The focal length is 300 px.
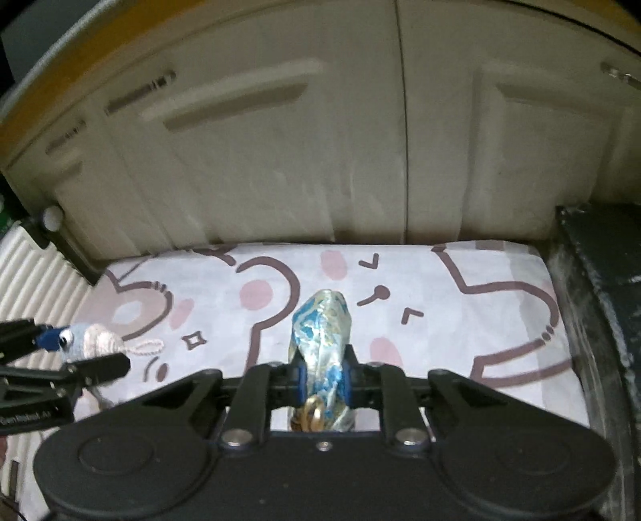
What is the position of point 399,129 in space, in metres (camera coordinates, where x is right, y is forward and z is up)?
(0.069, 0.255, 0.142)

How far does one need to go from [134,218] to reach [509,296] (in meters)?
0.520

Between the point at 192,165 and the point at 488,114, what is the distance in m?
0.325

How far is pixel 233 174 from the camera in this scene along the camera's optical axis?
31.6 centimetres

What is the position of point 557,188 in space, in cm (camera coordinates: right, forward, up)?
(27.1, 26.2, 10.6)

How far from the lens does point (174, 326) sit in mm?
337

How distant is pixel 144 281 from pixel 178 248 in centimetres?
7.7

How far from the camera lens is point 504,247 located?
1.069 feet

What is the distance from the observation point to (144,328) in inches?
13.46

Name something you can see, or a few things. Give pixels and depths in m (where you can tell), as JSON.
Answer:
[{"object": "blue-flowered satin pouch", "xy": [321, 345], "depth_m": 0.118}, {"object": "dark box", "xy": [593, 305]}]

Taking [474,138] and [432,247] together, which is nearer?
[474,138]

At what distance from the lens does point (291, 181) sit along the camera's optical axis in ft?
1.044

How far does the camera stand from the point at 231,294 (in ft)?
1.159

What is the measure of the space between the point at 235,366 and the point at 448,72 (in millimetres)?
349

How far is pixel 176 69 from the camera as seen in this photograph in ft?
0.694

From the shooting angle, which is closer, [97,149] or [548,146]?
[548,146]

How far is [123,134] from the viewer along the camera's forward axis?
10.63 inches
